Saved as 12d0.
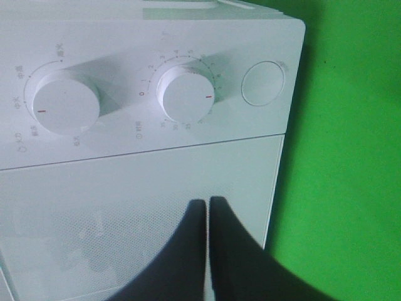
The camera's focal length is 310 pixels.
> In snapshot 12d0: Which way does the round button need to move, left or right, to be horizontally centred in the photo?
left
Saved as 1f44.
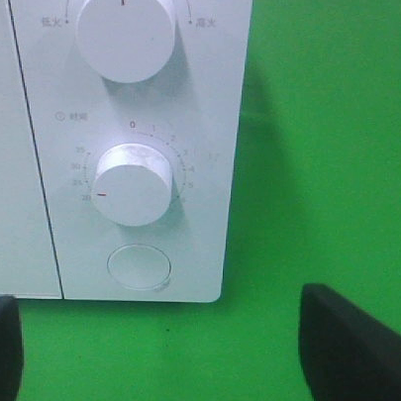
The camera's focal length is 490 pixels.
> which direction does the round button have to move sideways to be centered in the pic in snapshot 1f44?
right
